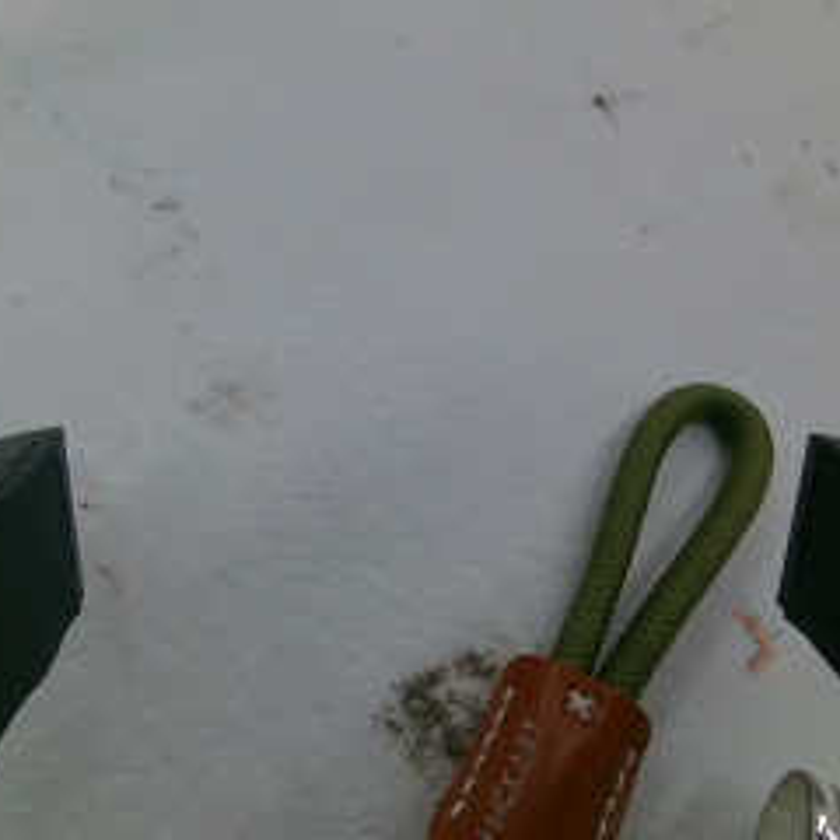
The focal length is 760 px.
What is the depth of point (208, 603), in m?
0.133
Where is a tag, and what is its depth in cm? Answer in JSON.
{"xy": [547, 778], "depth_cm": 10.8}
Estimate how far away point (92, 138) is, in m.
0.189
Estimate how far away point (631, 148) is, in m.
0.189
